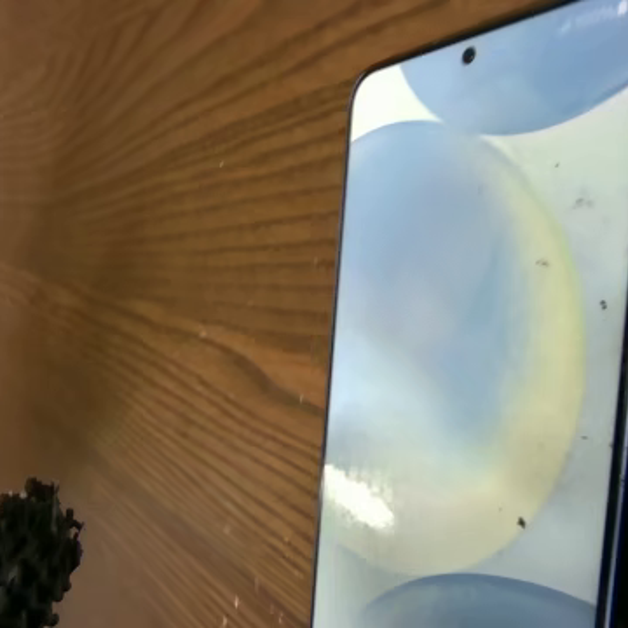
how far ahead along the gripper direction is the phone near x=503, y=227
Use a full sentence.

In the pointing direction, the distance still to close between the jaws and the phone near x=503, y=227 is 3.6 centimetres.

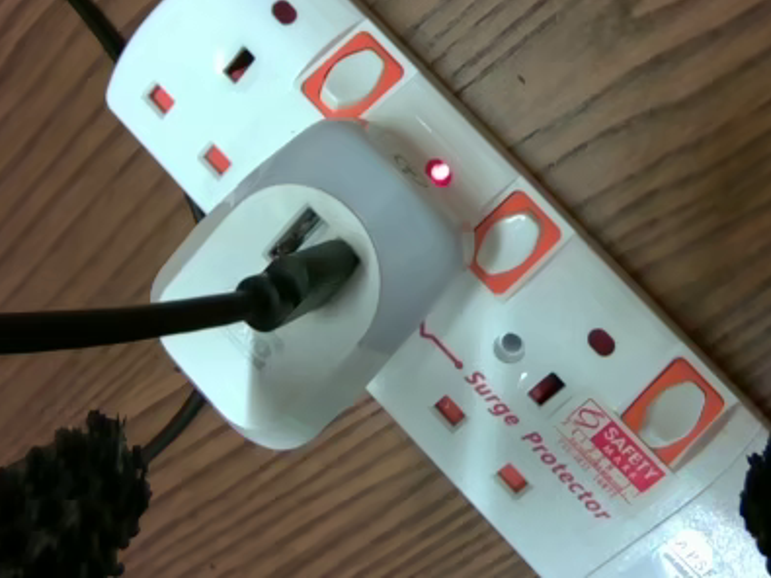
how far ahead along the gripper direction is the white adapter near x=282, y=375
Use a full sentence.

In the pointing direction, the distance still to close between the jaws and the white adapter near x=282, y=375 is 2.8 centimetres.

